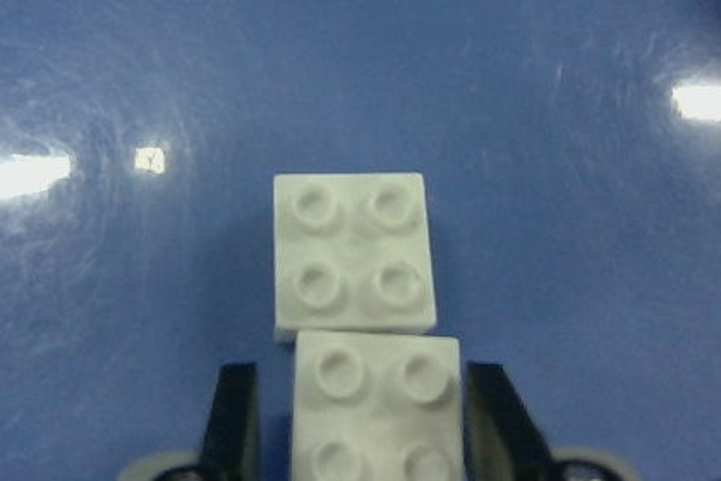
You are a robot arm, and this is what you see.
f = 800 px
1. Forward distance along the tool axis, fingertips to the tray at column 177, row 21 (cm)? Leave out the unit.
5
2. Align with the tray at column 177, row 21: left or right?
left
